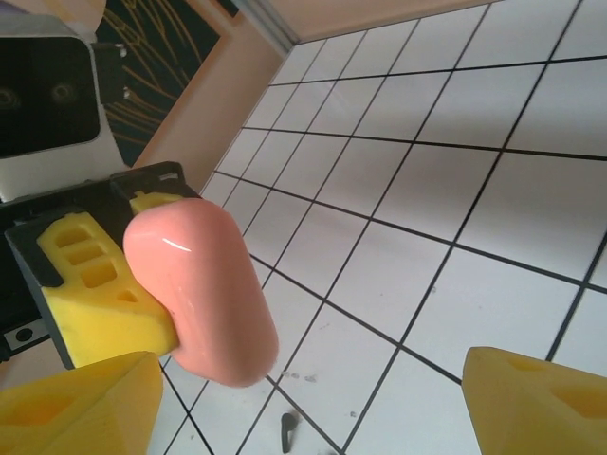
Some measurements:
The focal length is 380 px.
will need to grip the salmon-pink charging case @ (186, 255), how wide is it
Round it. I'd put it at 3 centimetres.
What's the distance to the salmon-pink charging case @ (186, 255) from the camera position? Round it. Estimated at 10 centimetres.
